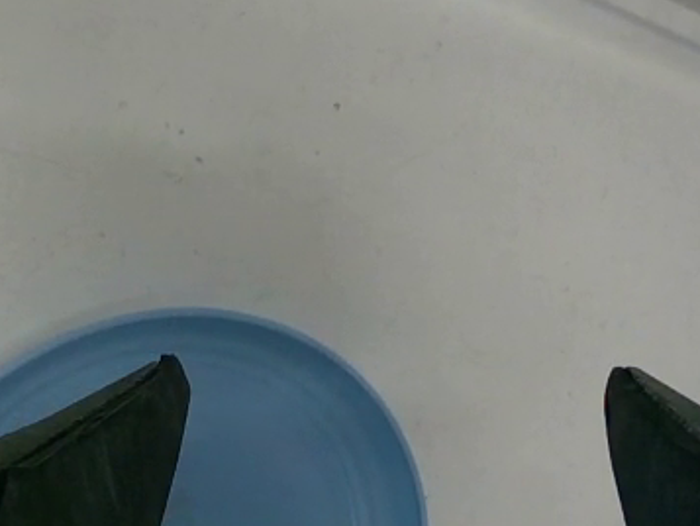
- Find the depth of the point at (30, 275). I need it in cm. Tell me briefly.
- Approximately 27.4 centimeters.
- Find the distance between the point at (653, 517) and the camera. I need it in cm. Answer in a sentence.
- I'd estimate 11.4 centimeters.
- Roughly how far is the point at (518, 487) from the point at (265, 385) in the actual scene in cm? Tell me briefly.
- roughly 14.6 centimeters
